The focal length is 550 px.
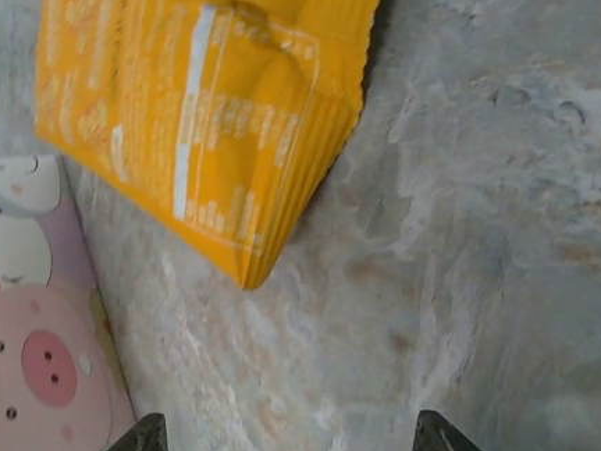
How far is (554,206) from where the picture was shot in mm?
85

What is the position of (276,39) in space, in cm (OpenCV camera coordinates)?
(-0.5, -3.8, 11.2)

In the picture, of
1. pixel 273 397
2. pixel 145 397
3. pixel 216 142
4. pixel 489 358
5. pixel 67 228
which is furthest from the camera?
pixel 67 228

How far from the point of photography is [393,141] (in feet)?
0.354

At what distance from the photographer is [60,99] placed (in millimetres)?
164

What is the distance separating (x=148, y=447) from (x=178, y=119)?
7.1 centimetres

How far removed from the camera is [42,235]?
227 millimetres

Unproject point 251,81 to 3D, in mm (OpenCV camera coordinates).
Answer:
(-10, -30, 113)

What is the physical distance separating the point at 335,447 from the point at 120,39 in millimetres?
111

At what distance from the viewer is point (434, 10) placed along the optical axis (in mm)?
99

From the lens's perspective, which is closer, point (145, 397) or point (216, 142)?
point (216, 142)

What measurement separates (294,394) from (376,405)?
0.028 metres

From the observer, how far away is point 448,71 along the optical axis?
0.098 metres

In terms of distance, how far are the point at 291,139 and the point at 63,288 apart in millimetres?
148

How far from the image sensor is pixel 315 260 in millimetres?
127

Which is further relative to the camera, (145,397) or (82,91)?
(145,397)

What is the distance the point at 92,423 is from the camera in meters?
0.196

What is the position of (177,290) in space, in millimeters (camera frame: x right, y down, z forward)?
(-41, 22, 181)

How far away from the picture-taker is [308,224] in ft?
0.422

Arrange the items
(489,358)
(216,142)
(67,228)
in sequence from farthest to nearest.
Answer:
(67,228)
(216,142)
(489,358)

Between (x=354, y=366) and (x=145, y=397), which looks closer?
(x=354, y=366)

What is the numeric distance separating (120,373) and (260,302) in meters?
0.107
